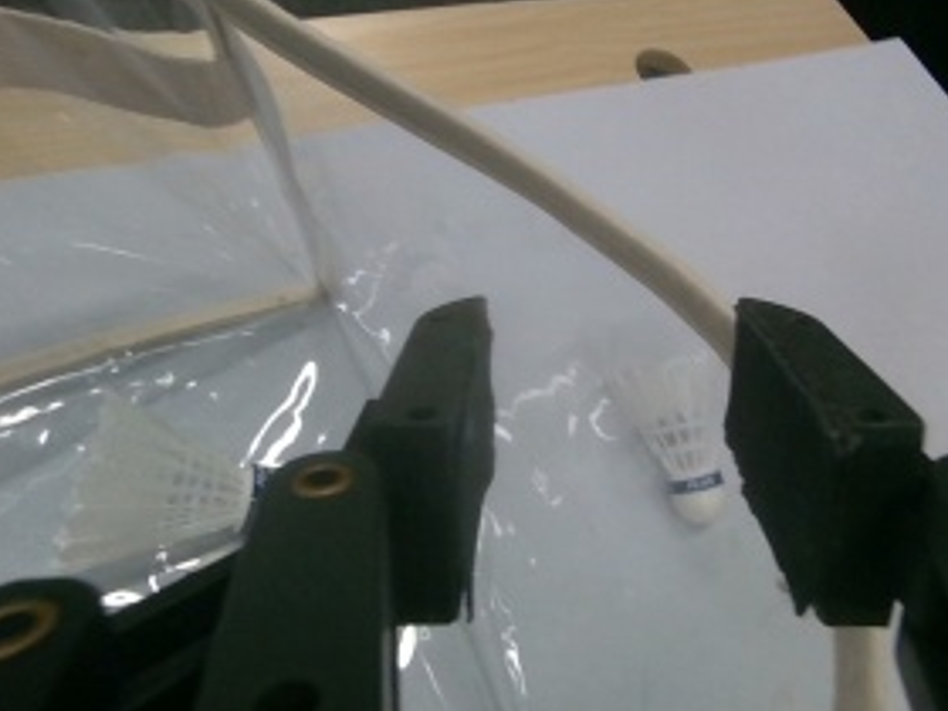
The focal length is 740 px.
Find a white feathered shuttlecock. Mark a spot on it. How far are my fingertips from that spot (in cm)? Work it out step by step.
Where the fingertips would meet: at (606, 356), depth: about 11.2 cm
White feathered shuttlecock: at (160, 492), depth: about 25.7 cm
Ahead = object depth - fingertip depth = 25.7 - 11.2 = 14.5 cm
Right of the fingertips: about -14.3 cm
Down from the fingertips: about 5.7 cm
Total distance = sqrt(ahead^2 + right^2 + down^2) = sqrt(14.5^2 + (-14.3)^2 + 5.7^2) = 21.1 cm
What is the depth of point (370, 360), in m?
0.333
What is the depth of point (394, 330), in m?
0.344
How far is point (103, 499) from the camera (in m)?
0.241
